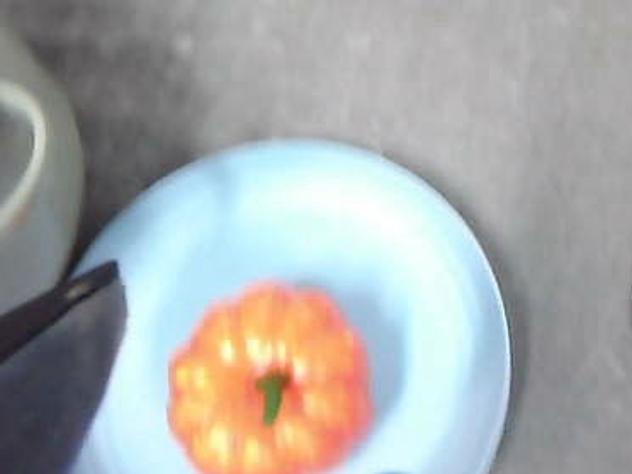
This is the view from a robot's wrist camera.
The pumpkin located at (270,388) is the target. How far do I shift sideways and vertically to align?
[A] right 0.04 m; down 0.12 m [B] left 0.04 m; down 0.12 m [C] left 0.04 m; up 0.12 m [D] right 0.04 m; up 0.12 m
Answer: [B]
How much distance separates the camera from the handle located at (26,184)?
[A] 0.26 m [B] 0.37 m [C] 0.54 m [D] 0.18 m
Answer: [A]
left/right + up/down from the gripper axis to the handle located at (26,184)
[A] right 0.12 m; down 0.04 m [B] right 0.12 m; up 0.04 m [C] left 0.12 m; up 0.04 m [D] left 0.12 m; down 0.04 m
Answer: [D]
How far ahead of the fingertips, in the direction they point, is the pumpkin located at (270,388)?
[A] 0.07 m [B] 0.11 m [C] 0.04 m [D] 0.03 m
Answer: [B]
